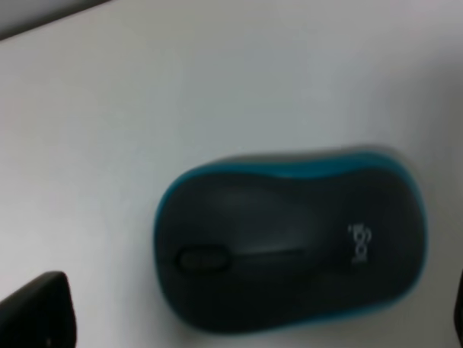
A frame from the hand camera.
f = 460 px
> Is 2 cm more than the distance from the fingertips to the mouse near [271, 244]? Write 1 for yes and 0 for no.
0
